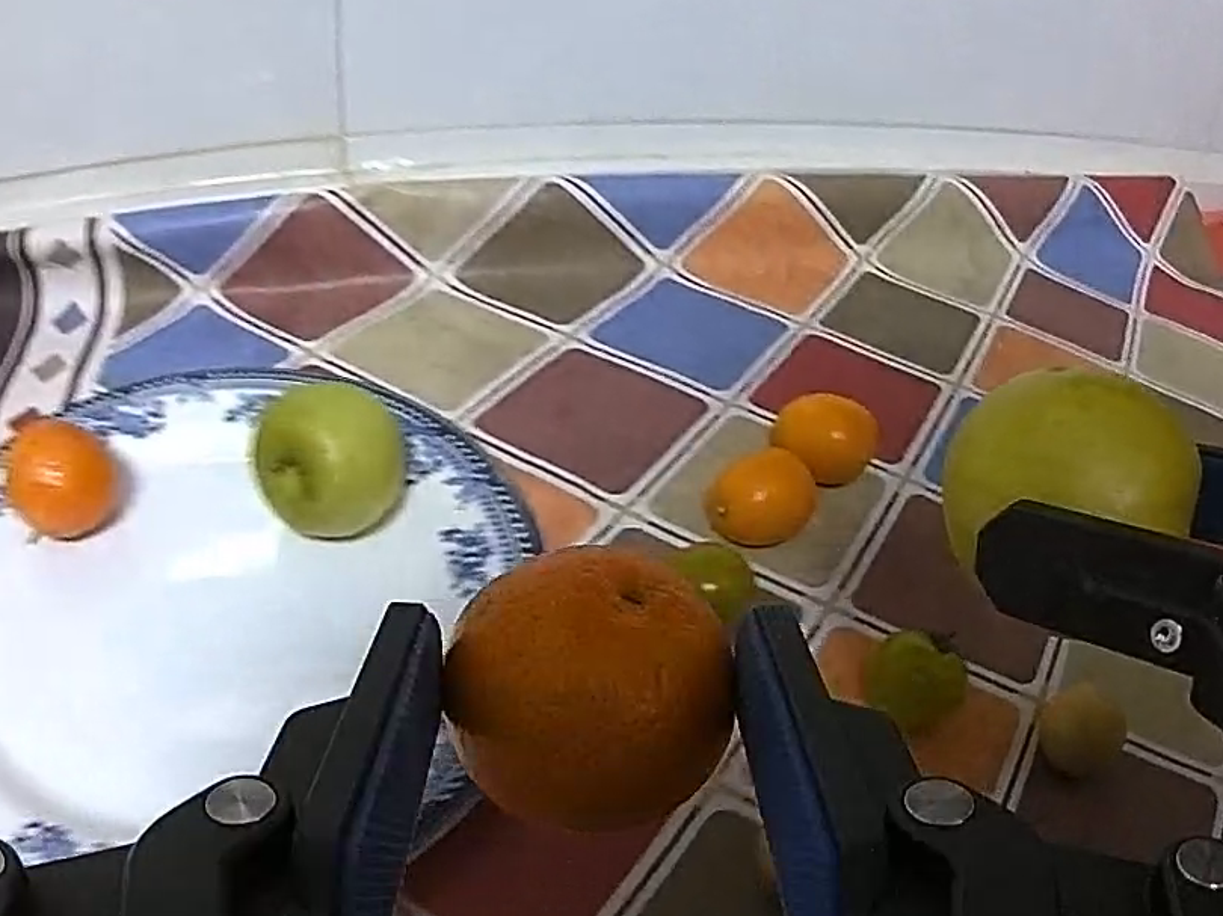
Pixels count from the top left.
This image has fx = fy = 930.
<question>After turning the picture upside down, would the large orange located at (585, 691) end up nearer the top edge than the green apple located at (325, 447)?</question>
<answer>yes</answer>
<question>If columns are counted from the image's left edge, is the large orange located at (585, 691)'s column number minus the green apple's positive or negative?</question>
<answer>positive</answer>
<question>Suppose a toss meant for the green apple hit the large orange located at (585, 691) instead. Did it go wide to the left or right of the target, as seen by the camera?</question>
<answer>right</answer>
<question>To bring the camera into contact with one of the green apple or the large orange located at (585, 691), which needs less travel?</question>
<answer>the large orange</answer>
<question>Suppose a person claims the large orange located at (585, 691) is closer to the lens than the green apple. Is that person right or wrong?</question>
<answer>right</answer>
